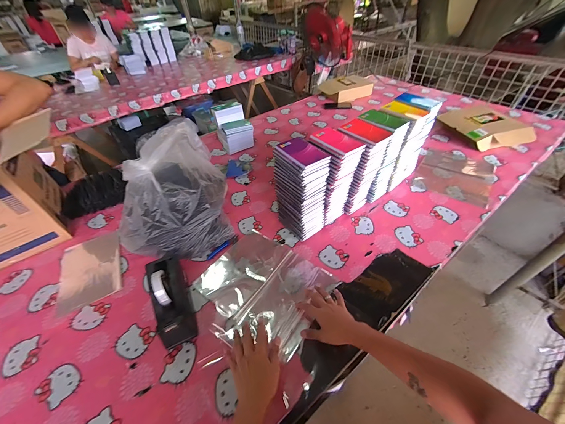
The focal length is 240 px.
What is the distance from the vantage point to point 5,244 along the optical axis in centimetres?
75.0

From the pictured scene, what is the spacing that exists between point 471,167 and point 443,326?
1026 millimetres

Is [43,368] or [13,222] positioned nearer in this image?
[43,368]

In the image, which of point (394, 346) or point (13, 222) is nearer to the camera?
point (394, 346)

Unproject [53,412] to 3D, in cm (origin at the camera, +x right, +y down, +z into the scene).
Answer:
(-48.2, 42.1, 50.1)

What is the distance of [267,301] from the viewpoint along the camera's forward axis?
63.1cm

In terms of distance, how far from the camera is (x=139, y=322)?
2.035 feet

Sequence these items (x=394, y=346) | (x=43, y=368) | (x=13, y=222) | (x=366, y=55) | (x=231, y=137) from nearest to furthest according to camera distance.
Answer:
(x=394, y=346)
(x=43, y=368)
(x=13, y=222)
(x=231, y=137)
(x=366, y=55)

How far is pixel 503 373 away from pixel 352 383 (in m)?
0.888

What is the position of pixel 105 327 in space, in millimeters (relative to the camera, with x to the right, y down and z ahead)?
(-461, 299, 619)

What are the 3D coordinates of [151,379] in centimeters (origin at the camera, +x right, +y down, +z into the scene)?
(-29.0, 37.2, 52.9)

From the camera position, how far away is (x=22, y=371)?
562 millimetres

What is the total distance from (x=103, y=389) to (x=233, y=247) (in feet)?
1.436

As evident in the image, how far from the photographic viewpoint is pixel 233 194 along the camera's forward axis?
972mm

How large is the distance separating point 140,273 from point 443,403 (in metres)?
0.777

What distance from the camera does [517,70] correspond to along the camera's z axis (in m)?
1.385

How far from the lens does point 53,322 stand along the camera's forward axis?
642 mm

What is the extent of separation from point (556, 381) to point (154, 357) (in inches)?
70.83

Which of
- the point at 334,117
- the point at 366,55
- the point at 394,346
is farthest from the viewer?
the point at 366,55

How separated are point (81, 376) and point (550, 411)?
174.6cm

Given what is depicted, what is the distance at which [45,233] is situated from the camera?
793 mm

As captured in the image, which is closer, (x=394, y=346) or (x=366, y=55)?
(x=394, y=346)

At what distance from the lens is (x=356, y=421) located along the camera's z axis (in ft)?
3.845
